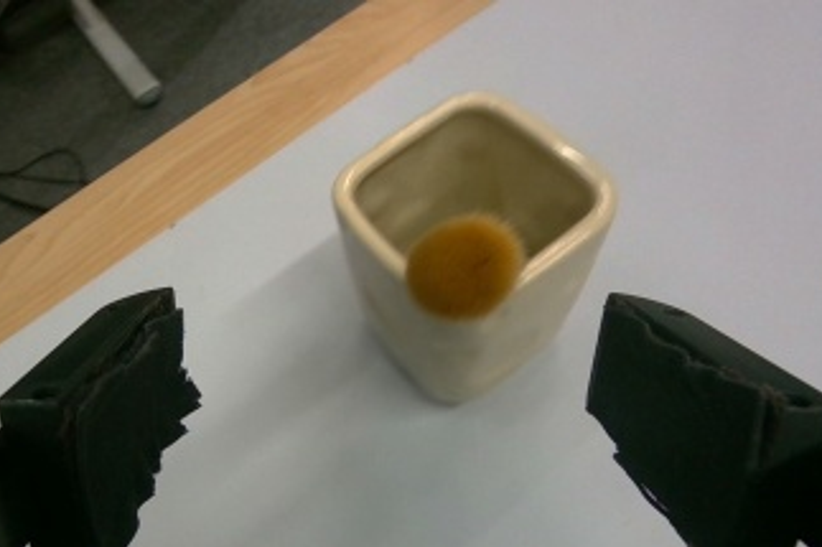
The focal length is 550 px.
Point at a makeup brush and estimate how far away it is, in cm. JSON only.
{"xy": [464, 260], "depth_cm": 13.2}
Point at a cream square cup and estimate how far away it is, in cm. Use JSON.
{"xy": [477, 159], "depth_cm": 24.1}
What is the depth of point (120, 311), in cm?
9.0
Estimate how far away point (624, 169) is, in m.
0.316
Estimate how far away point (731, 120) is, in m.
0.319
